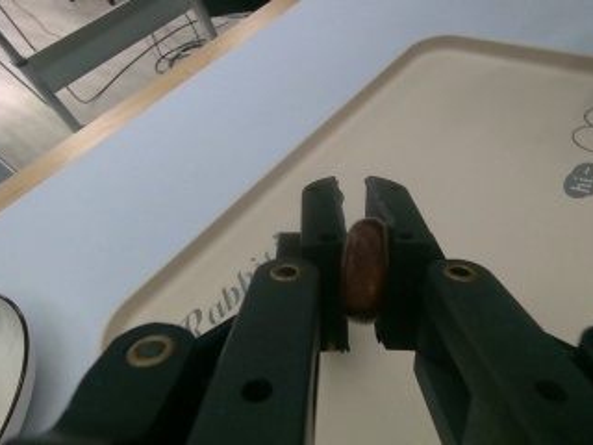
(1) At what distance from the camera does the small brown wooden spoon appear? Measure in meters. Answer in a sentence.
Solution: I'd say 0.08 m.
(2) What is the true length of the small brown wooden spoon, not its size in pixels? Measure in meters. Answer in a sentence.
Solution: It's 0.02 m long.
